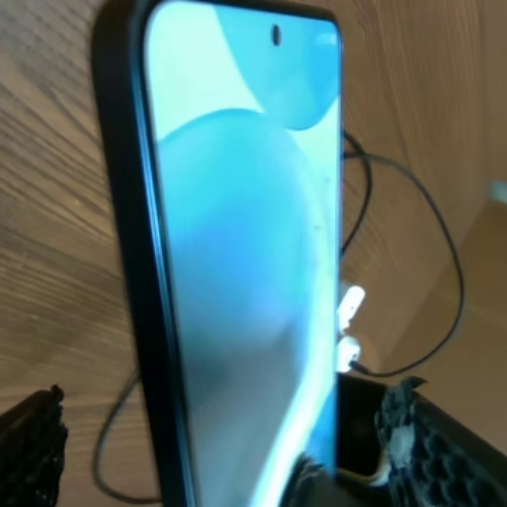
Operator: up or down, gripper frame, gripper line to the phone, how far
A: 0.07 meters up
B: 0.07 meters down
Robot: A
